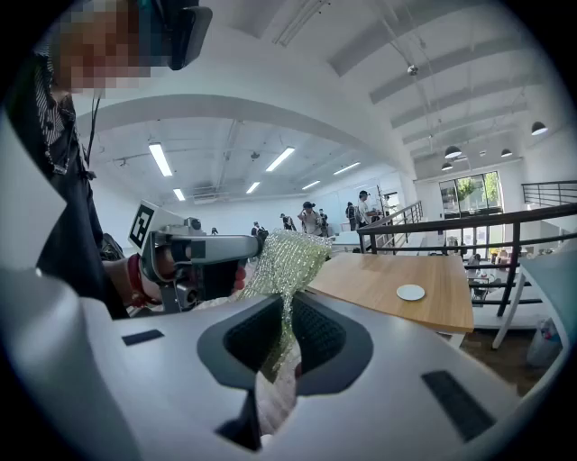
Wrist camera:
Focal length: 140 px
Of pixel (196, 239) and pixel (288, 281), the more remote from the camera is pixel (196, 239).
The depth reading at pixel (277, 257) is 12.3 centimeters.
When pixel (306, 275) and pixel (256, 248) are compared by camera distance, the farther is pixel (256, 248).
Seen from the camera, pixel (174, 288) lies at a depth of 14.1 centimeters.
